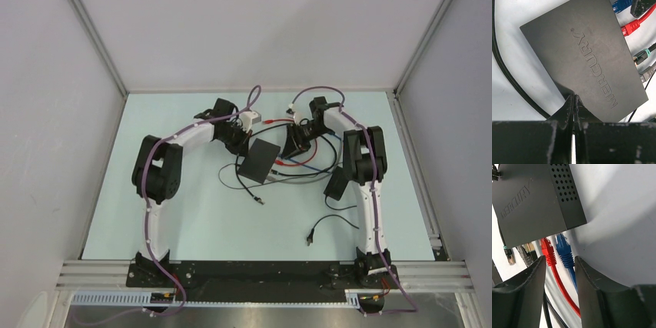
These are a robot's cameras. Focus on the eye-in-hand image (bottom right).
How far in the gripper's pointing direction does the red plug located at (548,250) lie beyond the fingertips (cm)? 1.6 centimetres
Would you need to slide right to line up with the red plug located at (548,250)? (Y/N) N
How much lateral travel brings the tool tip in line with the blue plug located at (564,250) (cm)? Right: 0.4 centimetres
